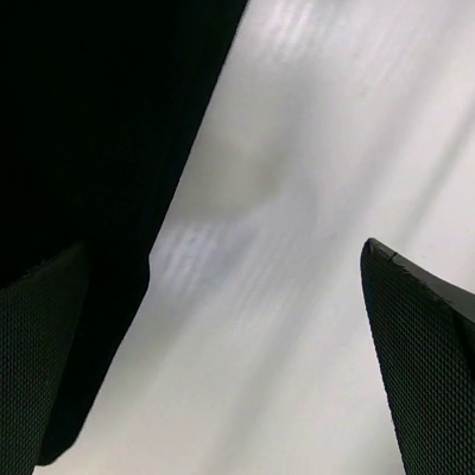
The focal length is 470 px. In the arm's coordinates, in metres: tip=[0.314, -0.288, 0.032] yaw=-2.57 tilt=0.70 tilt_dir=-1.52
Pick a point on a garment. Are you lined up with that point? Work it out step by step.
Garment: pixel (16, 83)
Spot straight below the gripper: (202, 225)
Error right in the image ≈ -0.055 m
Error up in the image ≈ 0.051 m
Image right, in the arm's axes = (cos(yaw), sin(yaw)) = (cos(-2.57), sin(-2.57)) = (-0.841, -0.541)
Image up, in the arm's axes = (-sin(yaw), cos(yaw)) = (0.541, -0.841)
Move = error right * image right + error up * image up = -0.055 * (-0.841, -0.541) + 0.051 * (0.541, -0.841) = (0.074, -0.013) m
Target = tip + move = (0.314, -0.288) + (0.074, -0.013) = (0.388, -0.301) m
Length of the move = sqrt(0.074^2 + (-0.013)^2) = 0.075 m
Lined up (within 0.02 m)? 0.075 >= 0.02, so no
